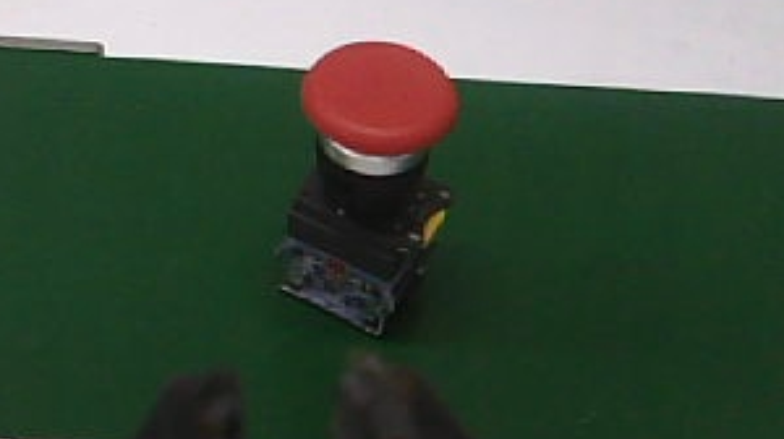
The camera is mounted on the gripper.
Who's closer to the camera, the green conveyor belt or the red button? the red button
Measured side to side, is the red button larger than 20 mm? yes
